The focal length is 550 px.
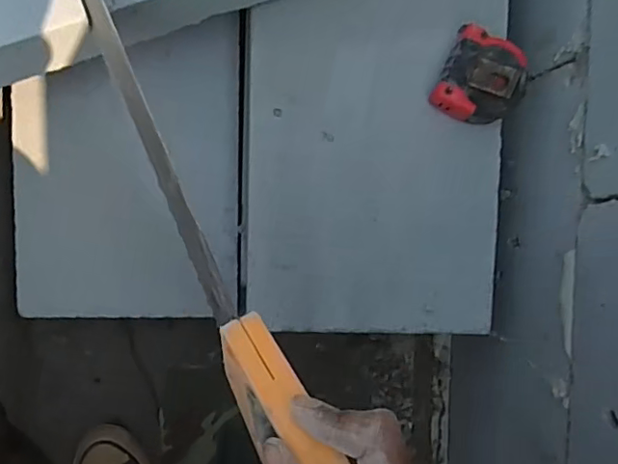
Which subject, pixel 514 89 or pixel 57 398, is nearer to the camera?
pixel 514 89

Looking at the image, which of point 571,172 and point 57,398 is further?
point 57,398

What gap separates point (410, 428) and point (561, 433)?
269mm

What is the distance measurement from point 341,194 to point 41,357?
399mm

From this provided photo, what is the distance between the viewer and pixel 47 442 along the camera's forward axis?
59.4cm

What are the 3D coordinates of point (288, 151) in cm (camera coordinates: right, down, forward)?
(-1.7, -6.0, 44.0)

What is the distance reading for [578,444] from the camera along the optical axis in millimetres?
411

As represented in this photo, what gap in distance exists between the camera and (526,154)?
498mm

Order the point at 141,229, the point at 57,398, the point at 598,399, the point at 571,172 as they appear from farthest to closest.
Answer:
the point at 57,398
the point at 141,229
the point at 571,172
the point at 598,399

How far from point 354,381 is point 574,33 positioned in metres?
0.414

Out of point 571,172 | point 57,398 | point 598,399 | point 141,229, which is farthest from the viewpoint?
point 57,398

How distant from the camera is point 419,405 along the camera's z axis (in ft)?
2.200

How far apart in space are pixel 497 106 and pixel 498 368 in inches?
9.29

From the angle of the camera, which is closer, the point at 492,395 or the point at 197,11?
the point at 197,11

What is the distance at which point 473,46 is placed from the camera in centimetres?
43.4

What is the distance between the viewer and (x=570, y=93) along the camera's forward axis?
0.450 meters

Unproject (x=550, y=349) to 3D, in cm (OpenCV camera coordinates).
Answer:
(18.9, 9.5, 44.8)

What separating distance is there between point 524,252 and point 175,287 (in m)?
0.307

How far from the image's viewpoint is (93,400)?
2.028ft

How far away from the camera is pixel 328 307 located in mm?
440

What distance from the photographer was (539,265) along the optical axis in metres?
0.472

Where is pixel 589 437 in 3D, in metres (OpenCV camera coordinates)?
(0.198, 0.148, 0.400)

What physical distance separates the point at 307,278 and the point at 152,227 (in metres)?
0.158
